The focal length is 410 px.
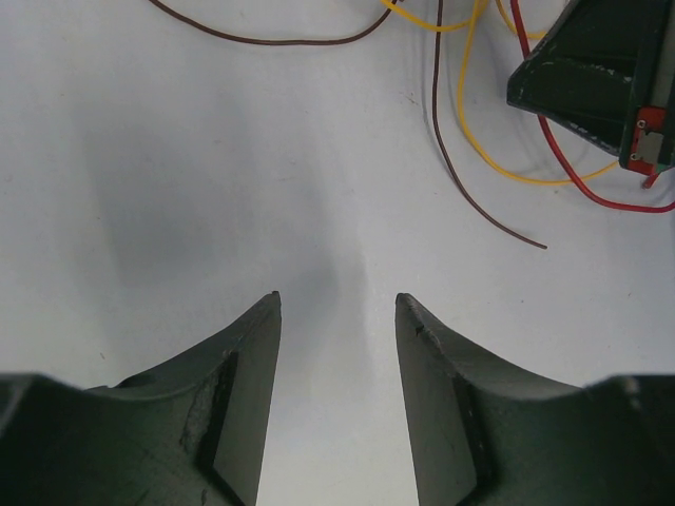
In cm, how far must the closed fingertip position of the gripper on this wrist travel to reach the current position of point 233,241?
5.0

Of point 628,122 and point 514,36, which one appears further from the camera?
point 514,36

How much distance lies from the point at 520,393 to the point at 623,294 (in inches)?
8.71

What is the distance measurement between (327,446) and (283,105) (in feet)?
0.487

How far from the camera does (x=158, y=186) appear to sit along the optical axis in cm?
15.5

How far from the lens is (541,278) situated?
0.216 m

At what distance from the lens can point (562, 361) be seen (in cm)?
22.4

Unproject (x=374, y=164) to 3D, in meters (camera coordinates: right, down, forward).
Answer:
(0.015, -0.040, 0.182)

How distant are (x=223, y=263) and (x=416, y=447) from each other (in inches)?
3.88

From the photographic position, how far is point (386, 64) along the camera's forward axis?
181 mm

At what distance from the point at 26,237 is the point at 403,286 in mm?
148

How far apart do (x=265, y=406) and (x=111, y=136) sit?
0.111m

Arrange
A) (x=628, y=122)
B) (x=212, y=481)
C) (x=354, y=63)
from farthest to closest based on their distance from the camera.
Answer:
(x=354, y=63)
(x=628, y=122)
(x=212, y=481)

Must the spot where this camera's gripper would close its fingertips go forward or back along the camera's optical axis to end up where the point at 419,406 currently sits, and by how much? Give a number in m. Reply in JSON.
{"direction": "back", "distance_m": 0.040}

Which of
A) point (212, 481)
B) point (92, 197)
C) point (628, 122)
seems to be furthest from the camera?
point (92, 197)

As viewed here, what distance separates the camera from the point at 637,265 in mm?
237

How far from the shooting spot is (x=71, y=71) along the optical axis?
14.5 cm

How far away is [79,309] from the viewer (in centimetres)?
15.0

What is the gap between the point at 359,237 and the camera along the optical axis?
182 millimetres

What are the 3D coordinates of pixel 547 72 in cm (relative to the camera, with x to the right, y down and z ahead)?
(8.5, -7.6, 16.8)

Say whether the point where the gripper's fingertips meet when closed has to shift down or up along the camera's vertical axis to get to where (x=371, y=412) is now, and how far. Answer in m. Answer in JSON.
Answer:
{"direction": "down", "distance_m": 0.054}

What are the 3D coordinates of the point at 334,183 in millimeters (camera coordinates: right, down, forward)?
(-3, -31, 177)

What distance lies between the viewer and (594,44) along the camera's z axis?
14.5cm

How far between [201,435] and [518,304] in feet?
0.604

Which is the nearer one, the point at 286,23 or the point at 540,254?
the point at 286,23

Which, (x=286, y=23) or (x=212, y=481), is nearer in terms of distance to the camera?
(x=212, y=481)

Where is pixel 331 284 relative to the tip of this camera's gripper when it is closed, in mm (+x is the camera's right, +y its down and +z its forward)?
(-2, -6, 30)
